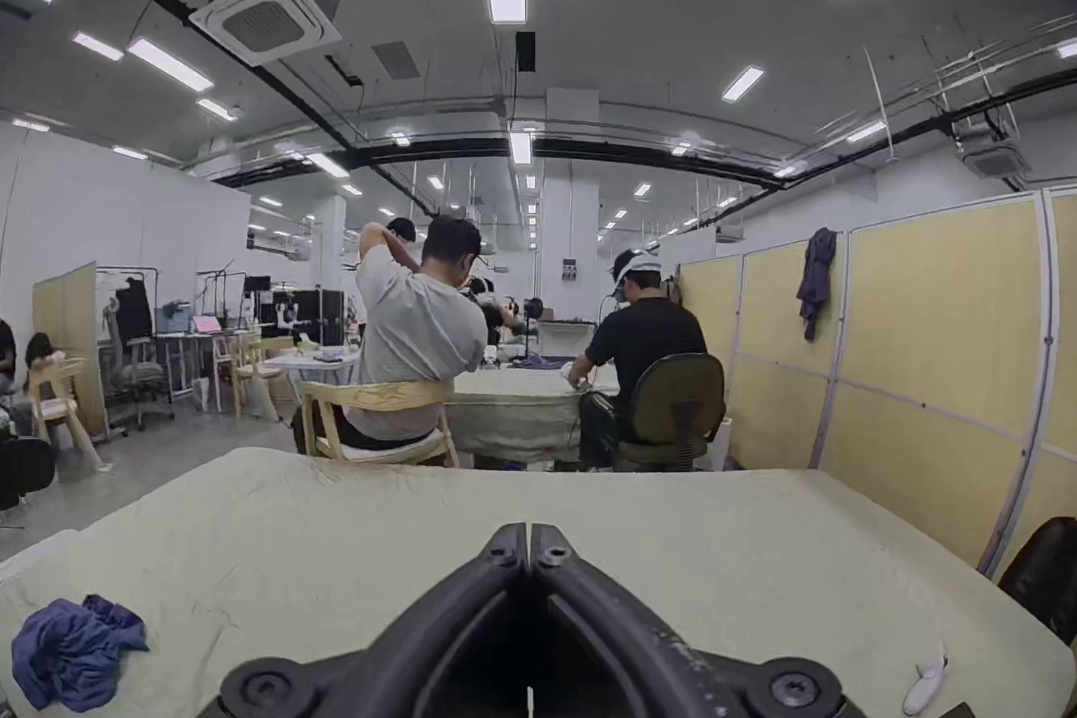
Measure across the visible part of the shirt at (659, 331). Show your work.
Physical size ≈ 38.5 cm
Edge pixels: (613, 362), (688, 312)
Size in the image = √((688 - 613)² + (362 - 312)²) = 90 px
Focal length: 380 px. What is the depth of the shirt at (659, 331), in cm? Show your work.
Distance = focal length · physical size / size in the image = 380 · 38.5 / 90 = 162.6 cm
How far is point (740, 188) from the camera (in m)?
7.33
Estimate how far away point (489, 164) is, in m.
7.18
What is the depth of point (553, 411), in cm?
205.1
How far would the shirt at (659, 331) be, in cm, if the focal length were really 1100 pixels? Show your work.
Distance = focal length · physical size / size in the image = 1100 · 38.5 / 90 = 470.6 cm
